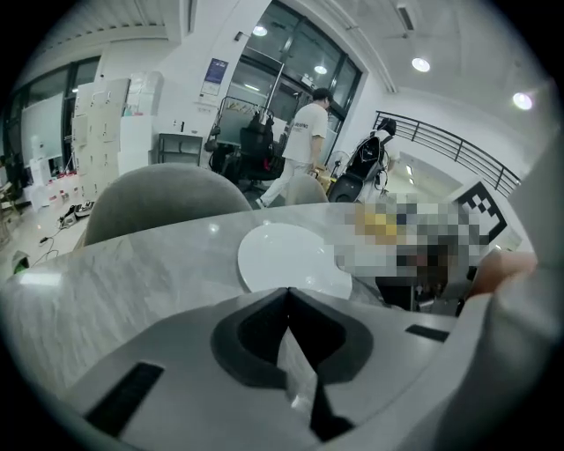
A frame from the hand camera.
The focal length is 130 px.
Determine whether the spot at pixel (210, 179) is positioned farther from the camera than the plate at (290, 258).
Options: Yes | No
Yes
